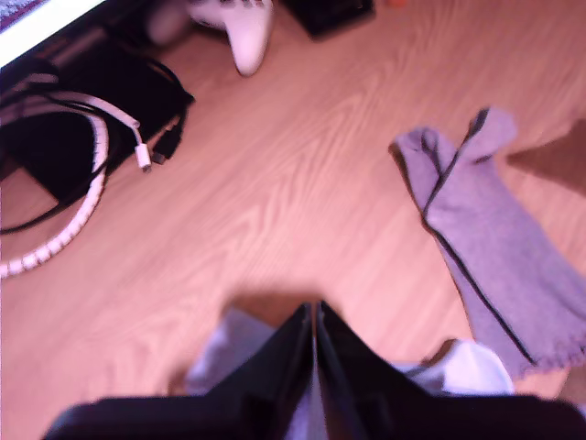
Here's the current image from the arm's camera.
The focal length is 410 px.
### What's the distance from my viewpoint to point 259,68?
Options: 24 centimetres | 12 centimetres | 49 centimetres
49 centimetres

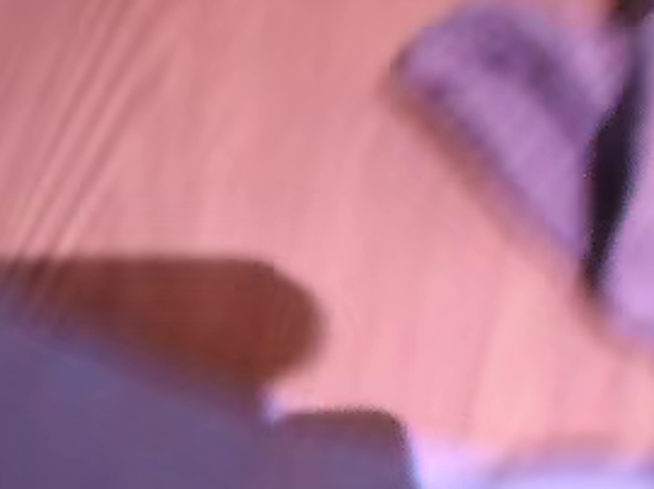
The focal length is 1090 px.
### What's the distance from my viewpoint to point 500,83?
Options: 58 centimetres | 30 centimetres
30 centimetres

